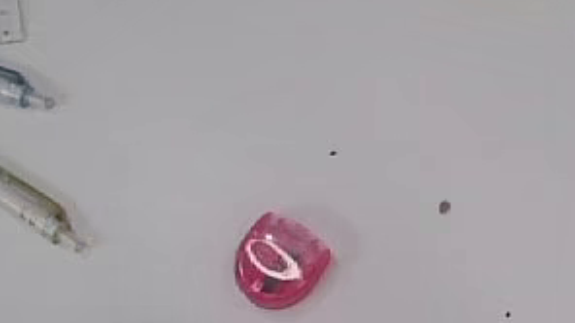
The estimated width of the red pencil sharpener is 0.037 meters.
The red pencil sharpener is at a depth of 0.420 meters.
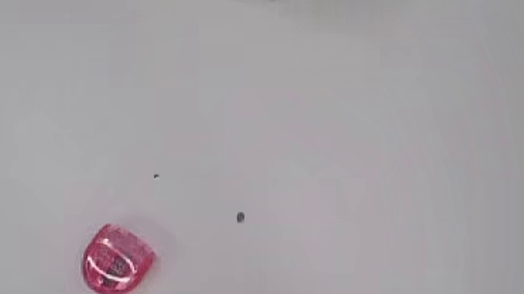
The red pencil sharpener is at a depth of 0.405 meters.
